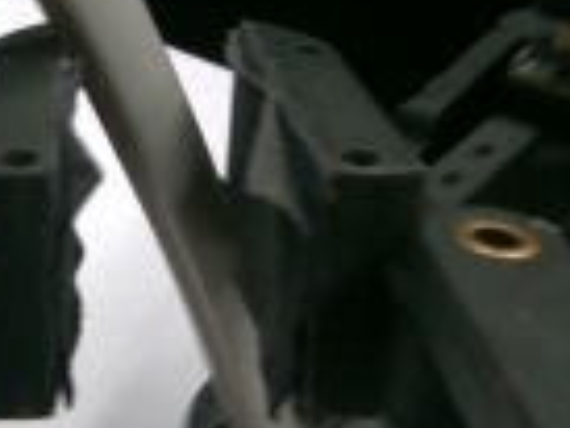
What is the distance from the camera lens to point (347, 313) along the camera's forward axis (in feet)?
0.28

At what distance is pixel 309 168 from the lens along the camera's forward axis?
0.09m

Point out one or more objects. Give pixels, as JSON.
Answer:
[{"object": "curved hanger bar", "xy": [126, 76]}]

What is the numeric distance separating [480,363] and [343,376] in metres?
0.02

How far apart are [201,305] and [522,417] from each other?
56 millimetres

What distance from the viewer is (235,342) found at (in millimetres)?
116

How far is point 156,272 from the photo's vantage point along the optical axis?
32.7cm

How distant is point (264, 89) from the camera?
9.8 centimetres

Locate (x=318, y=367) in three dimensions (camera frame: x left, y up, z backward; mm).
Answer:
(-3, -14, -88)

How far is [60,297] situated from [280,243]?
23mm

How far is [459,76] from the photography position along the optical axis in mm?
189

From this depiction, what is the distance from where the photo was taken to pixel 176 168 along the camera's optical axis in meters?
0.11

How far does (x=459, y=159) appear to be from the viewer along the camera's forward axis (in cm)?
17.5

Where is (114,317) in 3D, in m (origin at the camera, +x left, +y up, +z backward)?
(0.057, -0.034, -0.296)

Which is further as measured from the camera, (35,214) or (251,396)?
(251,396)
